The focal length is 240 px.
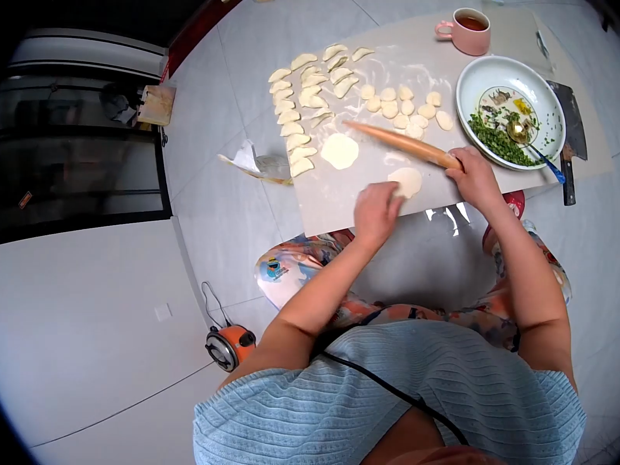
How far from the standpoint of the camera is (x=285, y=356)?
0.31m

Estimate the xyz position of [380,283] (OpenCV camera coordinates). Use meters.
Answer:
(0.263, 0.191, 0.860)

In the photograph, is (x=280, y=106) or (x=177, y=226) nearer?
(x=280, y=106)

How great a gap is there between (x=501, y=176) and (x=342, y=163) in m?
0.34

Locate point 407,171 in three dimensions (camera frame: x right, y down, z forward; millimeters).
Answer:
(193, -124, 443)

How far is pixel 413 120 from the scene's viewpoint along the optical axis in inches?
16.47

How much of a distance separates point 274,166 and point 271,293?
460 mm

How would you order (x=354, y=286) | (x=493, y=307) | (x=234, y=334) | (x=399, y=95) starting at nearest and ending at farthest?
(x=493, y=307)
(x=399, y=95)
(x=354, y=286)
(x=234, y=334)

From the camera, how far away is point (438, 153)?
0.36m

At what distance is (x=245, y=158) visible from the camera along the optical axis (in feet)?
2.45

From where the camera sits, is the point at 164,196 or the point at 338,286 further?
the point at 164,196

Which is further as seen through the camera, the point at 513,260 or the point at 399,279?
the point at 399,279

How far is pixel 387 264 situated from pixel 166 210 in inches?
57.22

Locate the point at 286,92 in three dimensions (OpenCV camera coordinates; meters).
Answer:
(-0.068, -0.369, 0.554)

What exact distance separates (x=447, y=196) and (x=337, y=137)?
273 millimetres

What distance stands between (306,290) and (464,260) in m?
0.59

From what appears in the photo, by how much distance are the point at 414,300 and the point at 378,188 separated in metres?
0.56

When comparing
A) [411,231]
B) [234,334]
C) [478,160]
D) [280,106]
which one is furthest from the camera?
[234,334]

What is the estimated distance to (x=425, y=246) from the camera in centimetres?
76.2

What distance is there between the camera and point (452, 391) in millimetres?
172

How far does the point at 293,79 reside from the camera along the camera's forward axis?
545mm

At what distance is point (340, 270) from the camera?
40.6 centimetres

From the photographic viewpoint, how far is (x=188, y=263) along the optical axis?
147.1cm
